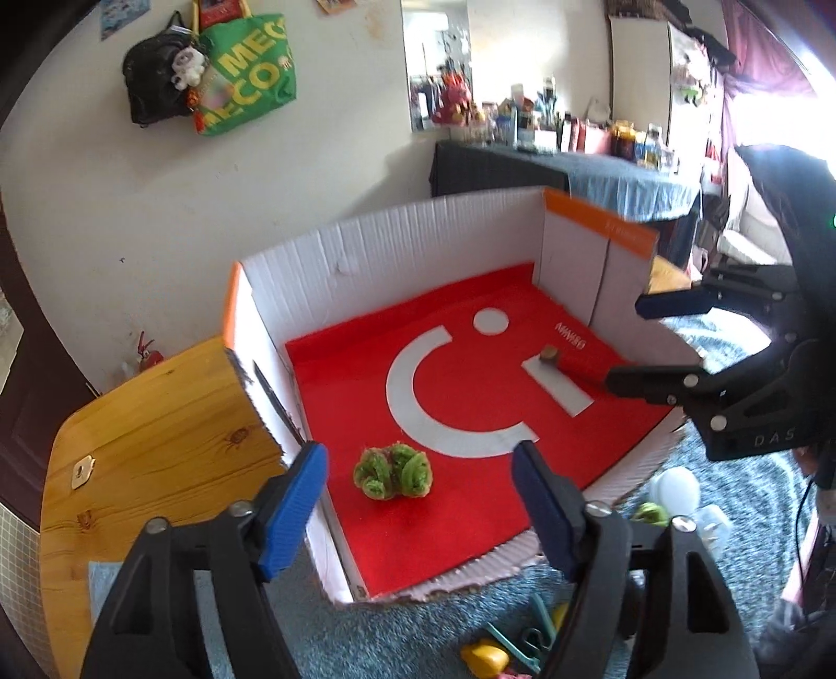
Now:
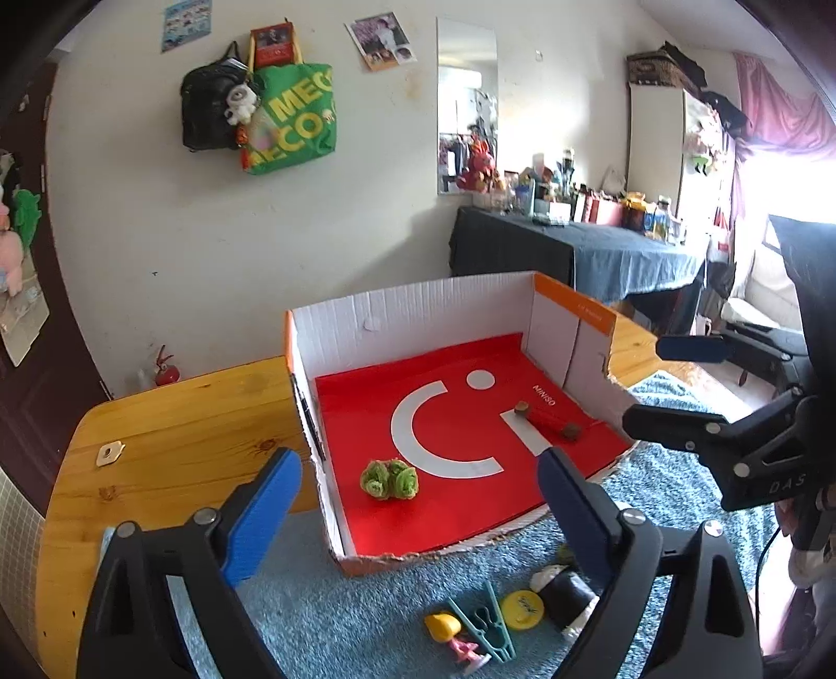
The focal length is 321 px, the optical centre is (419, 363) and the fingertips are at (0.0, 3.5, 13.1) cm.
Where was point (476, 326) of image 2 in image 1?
[479, 256]
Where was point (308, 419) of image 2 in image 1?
[274, 402]
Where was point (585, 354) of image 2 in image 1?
[617, 282]
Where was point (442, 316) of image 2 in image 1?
[437, 248]
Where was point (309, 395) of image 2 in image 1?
[276, 368]
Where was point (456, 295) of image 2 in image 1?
[452, 221]
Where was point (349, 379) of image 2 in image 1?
[328, 339]
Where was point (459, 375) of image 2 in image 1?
[464, 318]
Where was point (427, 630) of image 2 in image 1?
[466, 666]
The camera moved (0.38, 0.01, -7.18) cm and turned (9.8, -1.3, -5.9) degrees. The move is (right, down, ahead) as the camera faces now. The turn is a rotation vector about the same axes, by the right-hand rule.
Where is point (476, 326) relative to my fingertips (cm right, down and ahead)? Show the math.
Match in image 1: (479, 256)
Lens distortion: too large to triangulate
Estimated depth ≈ 36.3 cm
Right of the camera = (x - centre x) × depth / focal length = (476 - 419) × 36.3 / 321 = 6.4 cm
Down from the camera = (y - centre y) × depth / focal length = (326 - 363) × 36.3 / 321 = -4.2 cm
From the fingertips = (right, down, depth) - fingertips = (6.4, -4.2, 36.3) - (0.0, 3.5, 13.1) = (6.4, -7.7, 23.2) cm
Between the fingers? no
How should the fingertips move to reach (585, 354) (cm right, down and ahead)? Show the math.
Match in image 1: (617, 282)
Lens distortion: too large to triangulate
Estimated depth ≈ 30.2 cm
Right of the camera ≈ 17.3 cm
Down from the camera ≈ -0.9 cm
From the fingertips = (right, down, depth) - fingertips = (17.3, -0.9, 30.2) - (0.0, 3.5, 13.1) = (17.3, -4.4, 17.1) cm
Between the fingers? no
